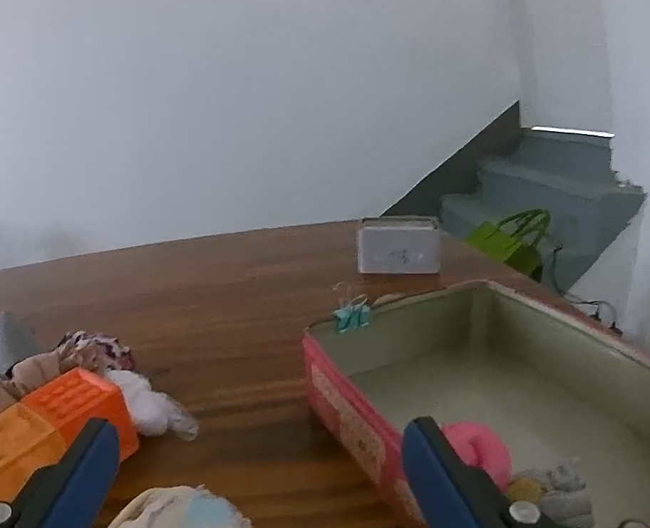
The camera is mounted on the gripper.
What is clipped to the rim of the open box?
A teal binder clip
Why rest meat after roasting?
To help it keep its juices
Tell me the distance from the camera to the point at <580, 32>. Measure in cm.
137.2 cm.
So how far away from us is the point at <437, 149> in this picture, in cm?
200.1 cm.
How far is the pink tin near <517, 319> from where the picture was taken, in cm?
33.3 cm.
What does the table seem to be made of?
Brown wood
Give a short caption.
Open box and clutter on a table near stairs
